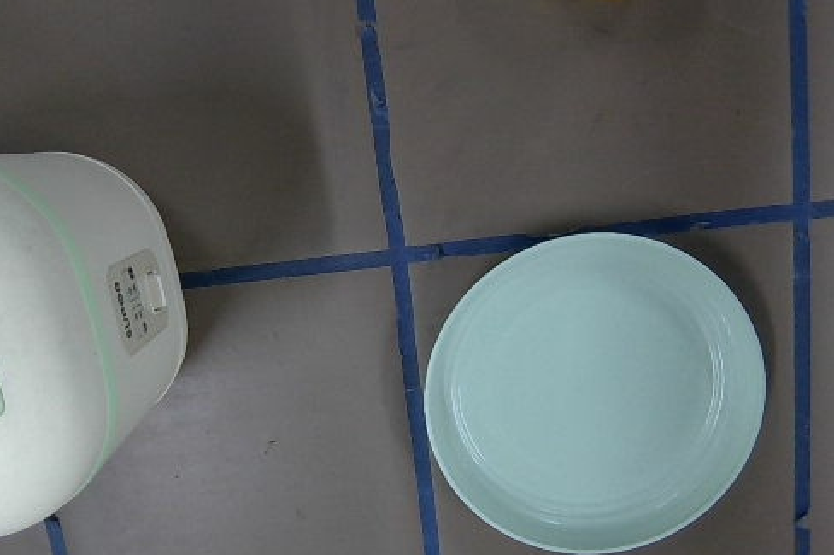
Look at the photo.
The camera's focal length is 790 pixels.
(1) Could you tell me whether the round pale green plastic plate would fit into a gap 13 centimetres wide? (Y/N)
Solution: N
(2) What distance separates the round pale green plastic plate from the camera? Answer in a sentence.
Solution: The round pale green plastic plate is at a depth of 48.4 centimetres.
